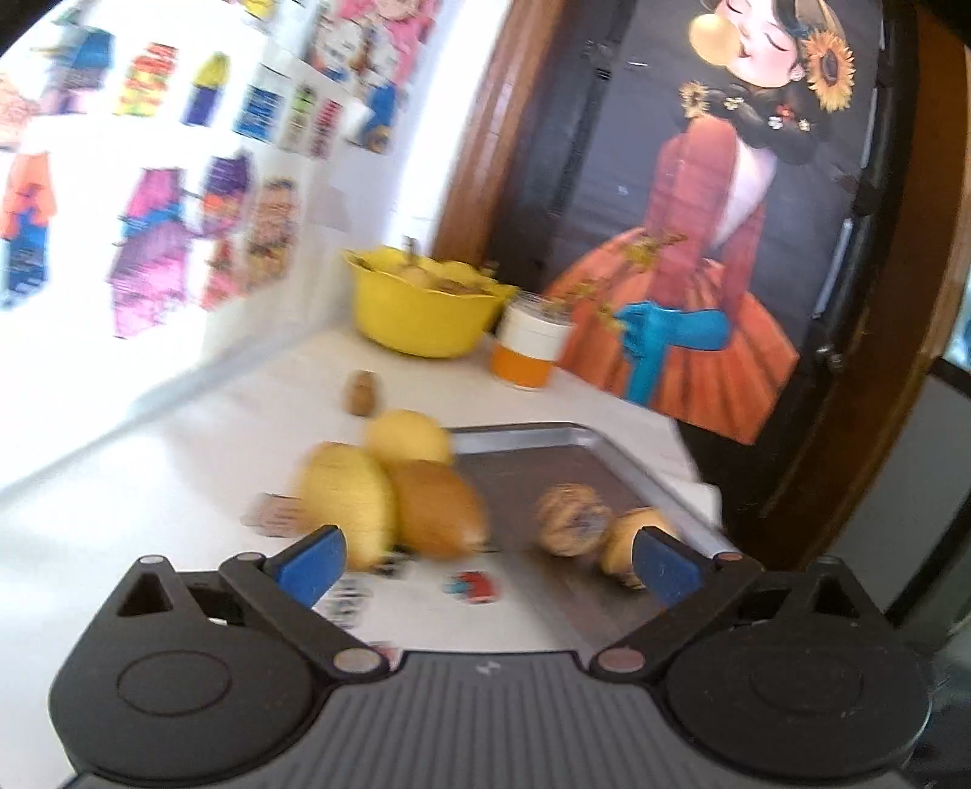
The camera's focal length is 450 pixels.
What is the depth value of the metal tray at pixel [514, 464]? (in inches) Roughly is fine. 15 inches or so.
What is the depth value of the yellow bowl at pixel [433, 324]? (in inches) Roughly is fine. 19 inches or so.
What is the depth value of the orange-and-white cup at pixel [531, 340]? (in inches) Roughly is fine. 20 inches or so.
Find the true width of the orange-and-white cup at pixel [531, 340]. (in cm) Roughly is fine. Around 8 centimeters, I'd say.
